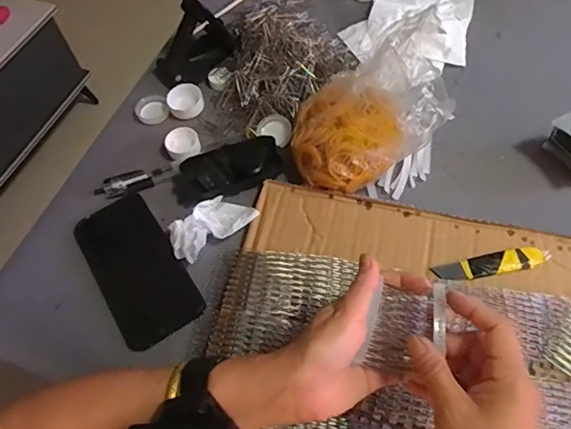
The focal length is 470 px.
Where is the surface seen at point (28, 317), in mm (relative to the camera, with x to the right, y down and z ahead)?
(-265, 107, 487)

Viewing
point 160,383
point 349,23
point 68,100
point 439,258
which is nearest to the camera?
point 160,383

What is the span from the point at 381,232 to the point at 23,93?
1195 millimetres

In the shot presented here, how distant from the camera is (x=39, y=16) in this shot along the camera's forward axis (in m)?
1.264

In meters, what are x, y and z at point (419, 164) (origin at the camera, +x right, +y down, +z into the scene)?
(0.150, -0.056, 0.529)

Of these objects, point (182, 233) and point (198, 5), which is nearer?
point (182, 233)

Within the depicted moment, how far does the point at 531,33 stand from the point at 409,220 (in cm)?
35.6

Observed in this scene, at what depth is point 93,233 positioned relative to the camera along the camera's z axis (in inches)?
20.29

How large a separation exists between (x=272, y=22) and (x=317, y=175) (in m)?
0.223

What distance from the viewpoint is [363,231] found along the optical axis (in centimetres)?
48.6

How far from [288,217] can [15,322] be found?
0.984 feet

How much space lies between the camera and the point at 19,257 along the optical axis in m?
0.511

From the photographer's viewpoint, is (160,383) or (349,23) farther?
(349,23)

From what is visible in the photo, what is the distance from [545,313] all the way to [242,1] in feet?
1.862

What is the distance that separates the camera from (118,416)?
31.8 centimetres

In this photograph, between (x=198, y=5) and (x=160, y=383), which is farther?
(x=198, y=5)

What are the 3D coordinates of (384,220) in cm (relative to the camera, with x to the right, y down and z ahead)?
(10.2, 0.6, 49.0)

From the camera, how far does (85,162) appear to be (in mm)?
564

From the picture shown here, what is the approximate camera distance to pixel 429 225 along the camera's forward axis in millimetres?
483

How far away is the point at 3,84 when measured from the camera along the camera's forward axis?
1.215m

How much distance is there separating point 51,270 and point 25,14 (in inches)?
41.72

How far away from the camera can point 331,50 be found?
23.09 inches

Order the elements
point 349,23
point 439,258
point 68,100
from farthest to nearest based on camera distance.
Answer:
point 68,100 → point 349,23 → point 439,258
